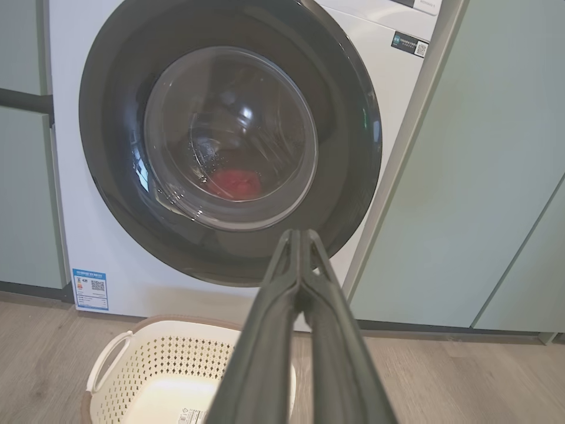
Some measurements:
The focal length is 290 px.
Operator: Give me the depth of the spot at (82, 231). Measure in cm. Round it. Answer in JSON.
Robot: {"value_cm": 61}
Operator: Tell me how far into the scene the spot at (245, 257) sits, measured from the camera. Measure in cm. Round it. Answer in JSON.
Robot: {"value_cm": 60}
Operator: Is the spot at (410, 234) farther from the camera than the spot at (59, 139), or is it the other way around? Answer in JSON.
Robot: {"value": "spot at (410, 234)"}
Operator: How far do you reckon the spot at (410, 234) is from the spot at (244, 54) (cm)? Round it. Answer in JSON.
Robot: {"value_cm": 51}
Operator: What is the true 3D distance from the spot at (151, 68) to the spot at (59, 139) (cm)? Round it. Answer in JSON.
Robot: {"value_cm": 21}
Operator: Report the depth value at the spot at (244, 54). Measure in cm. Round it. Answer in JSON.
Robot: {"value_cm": 48}
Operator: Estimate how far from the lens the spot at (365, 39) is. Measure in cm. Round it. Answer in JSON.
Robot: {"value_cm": 46}
